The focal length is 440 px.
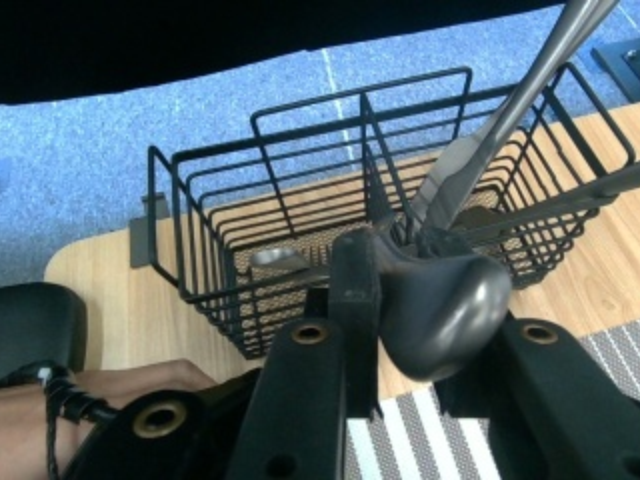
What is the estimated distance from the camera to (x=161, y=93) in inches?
53.53

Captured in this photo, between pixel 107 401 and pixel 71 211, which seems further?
pixel 71 211

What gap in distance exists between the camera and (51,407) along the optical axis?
183 millimetres

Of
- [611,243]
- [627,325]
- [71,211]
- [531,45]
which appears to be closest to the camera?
[627,325]

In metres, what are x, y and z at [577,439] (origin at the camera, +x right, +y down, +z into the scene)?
(0.029, 0.023, 0.046)

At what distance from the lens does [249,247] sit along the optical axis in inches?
13.25

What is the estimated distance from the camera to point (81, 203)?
3.889 feet

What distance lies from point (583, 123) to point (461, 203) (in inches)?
8.64

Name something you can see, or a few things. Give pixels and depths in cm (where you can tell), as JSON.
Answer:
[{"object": "black wire cutlery basket", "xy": [265, 211]}, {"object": "fork", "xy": [495, 131], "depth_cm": 22.3}, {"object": "metal spoon", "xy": [441, 309]}]

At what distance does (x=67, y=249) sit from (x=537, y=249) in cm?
35.4

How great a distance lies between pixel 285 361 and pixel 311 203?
0.906 ft

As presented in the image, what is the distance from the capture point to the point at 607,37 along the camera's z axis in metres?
1.27

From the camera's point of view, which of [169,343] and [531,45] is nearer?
[169,343]

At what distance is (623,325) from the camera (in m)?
0.28

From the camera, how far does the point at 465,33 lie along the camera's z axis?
4.467 feet

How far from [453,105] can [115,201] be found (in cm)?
112.9

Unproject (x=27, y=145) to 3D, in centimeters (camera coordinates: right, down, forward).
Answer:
(-83.0, -27.1, 130.6)

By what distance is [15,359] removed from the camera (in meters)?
0.30
